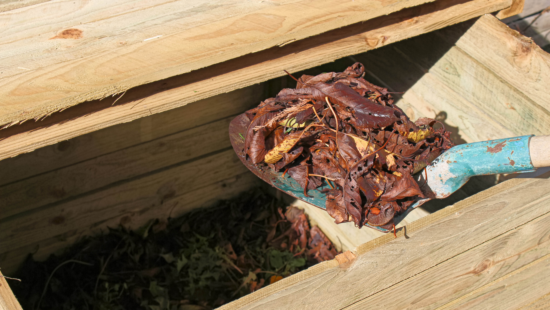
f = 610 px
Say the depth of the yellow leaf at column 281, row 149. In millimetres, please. 829 millimeters, roughly.
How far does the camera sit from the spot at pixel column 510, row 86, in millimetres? The depth is 950 millimeters.
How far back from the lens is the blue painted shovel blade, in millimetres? 869 millimeters, roughly.
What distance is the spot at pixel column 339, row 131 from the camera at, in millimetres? That's 829 millimeters.
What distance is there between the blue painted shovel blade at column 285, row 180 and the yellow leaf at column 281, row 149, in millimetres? About 60 millimeters.
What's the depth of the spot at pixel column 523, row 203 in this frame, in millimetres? Roughly 790 millimeters from the viewpoint.
